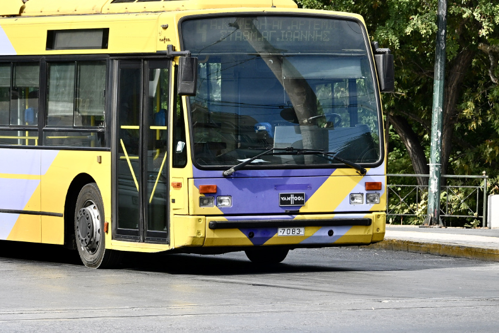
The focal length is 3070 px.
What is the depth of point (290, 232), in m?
33.133
